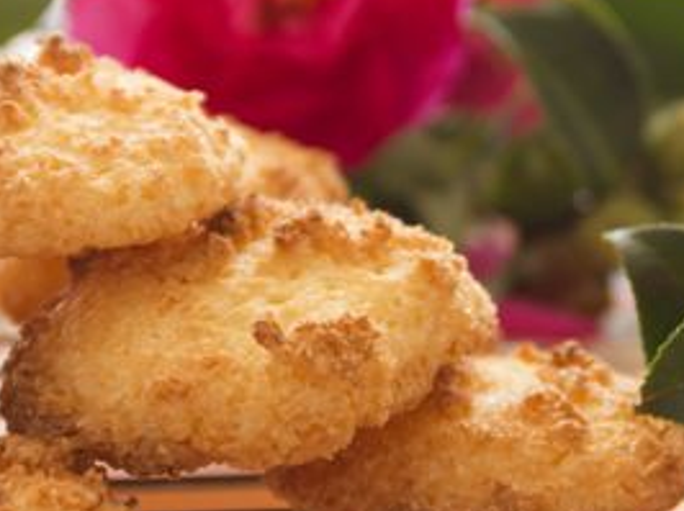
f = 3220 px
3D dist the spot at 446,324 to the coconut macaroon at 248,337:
28 millimetres
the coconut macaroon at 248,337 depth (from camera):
418 millimetres
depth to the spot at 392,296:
428 millimetres
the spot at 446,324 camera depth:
431 millimetres
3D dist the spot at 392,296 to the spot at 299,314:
13 millimetres
